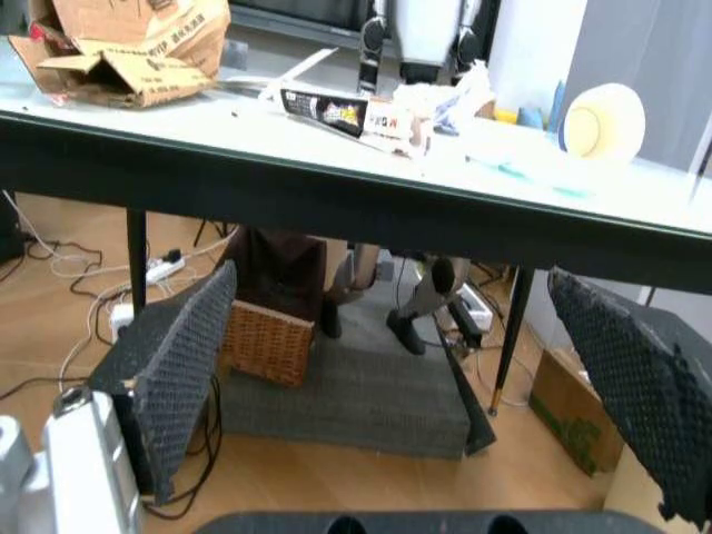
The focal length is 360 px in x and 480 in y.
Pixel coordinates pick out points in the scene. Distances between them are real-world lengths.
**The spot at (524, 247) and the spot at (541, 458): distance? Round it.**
The distance is about 113 centimetres.

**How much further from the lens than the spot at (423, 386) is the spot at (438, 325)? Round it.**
About 35 centimetres further away.

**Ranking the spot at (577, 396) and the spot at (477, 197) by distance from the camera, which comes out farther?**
That would be the spot at (577, 396).

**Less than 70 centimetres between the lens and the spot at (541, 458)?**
no

